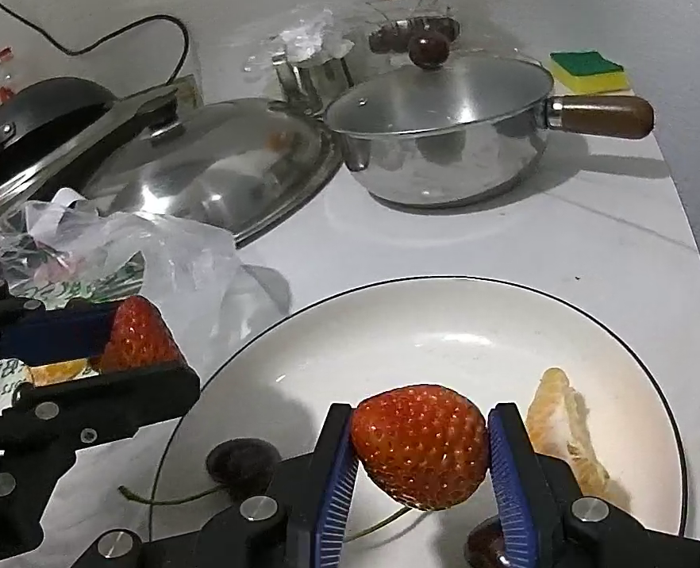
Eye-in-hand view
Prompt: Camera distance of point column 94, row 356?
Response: 15.9 cm or so.

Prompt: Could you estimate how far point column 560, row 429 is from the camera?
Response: I'd say 13.9 cm.

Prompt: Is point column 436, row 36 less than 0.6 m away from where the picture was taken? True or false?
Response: True

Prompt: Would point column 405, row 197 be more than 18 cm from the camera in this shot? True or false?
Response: True

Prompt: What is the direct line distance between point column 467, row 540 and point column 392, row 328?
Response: That's roughly 10.7 cm.

